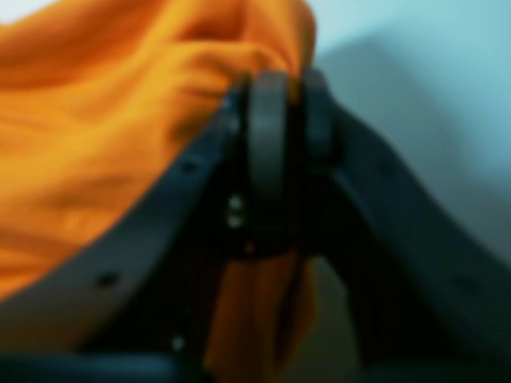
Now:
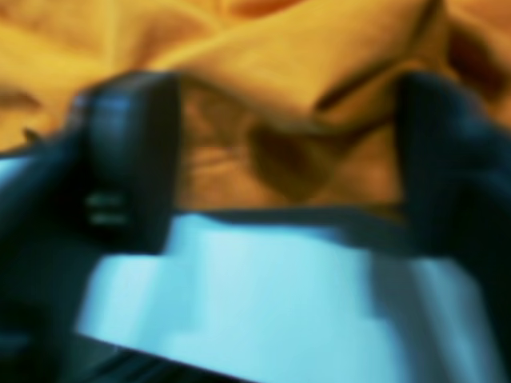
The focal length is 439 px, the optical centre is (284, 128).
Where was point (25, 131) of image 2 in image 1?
out of view
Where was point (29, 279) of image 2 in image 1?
on the gripper
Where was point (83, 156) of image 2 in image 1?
on the gripper
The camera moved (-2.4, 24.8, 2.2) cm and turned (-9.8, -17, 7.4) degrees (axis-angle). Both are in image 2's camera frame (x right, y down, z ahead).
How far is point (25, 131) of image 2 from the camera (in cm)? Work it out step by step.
Same point in image 1: out of view, so can't triangulate
Estimated depth ≈ 17.9 cm
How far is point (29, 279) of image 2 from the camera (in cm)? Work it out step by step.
Same point in image 1: it moves with the camera, so can't triangulate
Estimated depth ≈ 6.8 cm
